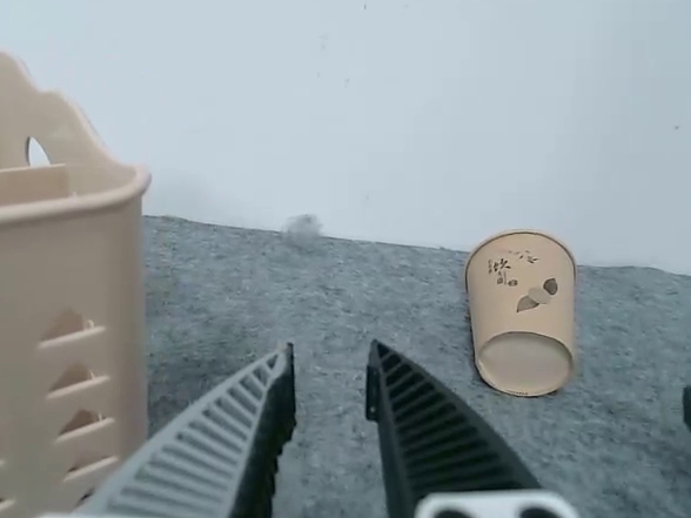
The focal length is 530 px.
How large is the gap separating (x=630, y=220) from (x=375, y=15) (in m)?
0.228

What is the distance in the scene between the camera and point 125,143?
1.218 feet

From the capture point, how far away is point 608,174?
37.5 cm

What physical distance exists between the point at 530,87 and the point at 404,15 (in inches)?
3.72

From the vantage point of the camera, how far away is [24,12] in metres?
0.350

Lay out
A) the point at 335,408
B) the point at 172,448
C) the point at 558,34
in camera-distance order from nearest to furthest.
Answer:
the point at 172,448 → the point at 335,408 → the point at 558,34

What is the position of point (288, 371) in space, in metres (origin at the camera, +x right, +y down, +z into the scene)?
(-0.013, 0.026, 0.122)

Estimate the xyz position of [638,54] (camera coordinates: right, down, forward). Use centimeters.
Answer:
(18.4, -12.8, 34.1)

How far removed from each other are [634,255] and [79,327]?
0.383 m

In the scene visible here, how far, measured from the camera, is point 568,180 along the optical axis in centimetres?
37.7

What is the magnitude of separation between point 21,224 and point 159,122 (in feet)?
0.932

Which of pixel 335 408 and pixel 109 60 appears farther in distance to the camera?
pixel 109 60

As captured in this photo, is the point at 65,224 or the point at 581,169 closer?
the point at 65,224

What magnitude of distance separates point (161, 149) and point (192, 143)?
0.023 m

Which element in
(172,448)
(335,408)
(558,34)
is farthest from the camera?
(558,34)

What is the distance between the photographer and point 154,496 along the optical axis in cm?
7.9

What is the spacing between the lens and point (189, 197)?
1.261ft

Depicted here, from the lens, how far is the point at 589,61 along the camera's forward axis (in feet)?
1.136

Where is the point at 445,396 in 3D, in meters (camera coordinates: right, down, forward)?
(0.020, 0.027, 0.105)

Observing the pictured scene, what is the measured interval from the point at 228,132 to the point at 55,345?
0.267 meters

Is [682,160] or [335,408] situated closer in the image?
[335,408]

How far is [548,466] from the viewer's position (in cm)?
22.9

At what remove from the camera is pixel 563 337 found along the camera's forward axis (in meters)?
0.251
